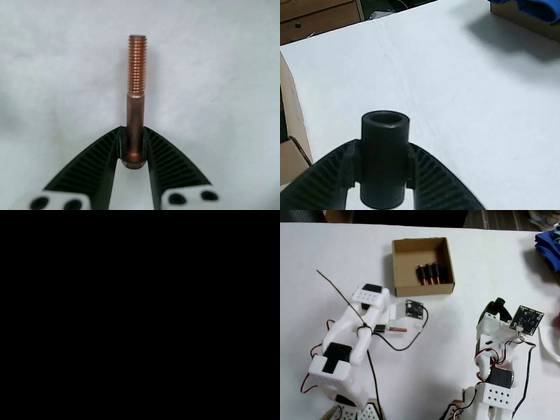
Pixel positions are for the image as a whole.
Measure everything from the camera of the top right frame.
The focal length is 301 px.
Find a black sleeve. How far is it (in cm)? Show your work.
Location: (385, 158)
Opposite edges: (386, 209), (388, 111)
Apparent span = sqrt((388 - 386)^2 + (209 - 111)^2) = 98 px
True span ≈ 4.4 cm
Depth = focal length * true span / apparent span = 301 * 4.4 / 98 = 13.5 cm
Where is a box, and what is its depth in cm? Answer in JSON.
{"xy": [287, 82], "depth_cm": 29.8}
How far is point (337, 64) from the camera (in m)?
0.374
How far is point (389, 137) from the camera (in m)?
0.128
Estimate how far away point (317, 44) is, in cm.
40.9
